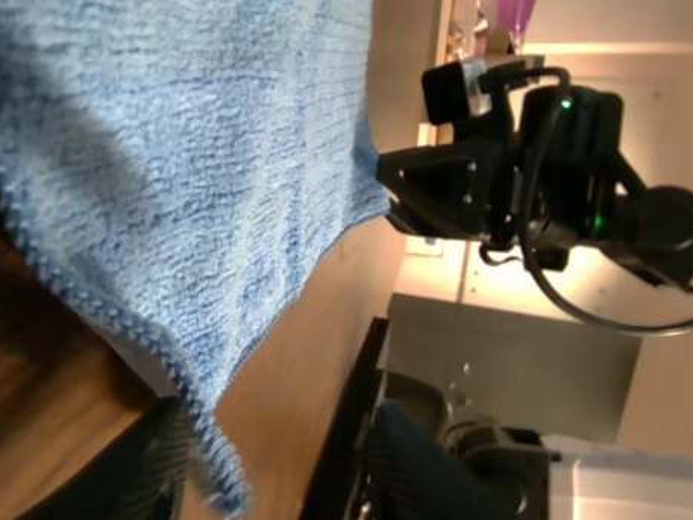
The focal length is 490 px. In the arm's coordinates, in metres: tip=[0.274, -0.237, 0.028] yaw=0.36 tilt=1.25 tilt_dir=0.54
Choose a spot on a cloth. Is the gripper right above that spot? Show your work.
Cloth: pixel (166, 87)
Where the gripper would land: (92, 382)
Offset right in the image ≈ 0.027 m
Offset up in the image ≈ 0.063 m
Image right, in the arm's axes = (cos(yaw), sin(yaw)) = (cos(0.36), sin(0.36)) = (0.936, 0.352)
Image up, in the arm's axes = (-sin(yaw), cos(yaw)) = (-0.352, 0.936)
Move = offset right × image right + offset up × image up = 0.027 × (0.936, 0.352) + 0.063 × (-0.352, 0.936) = (0.003, 0.068) m
New position = tip + move = (0.274, -0.237) + (0.003, 0.068) = (0.277, -0.169) m
Length of the move = √(0.003² + 0.068²) = 0.068 m
Lined up (within 0.02 m)? 0.068 ≥ 0.02, so no
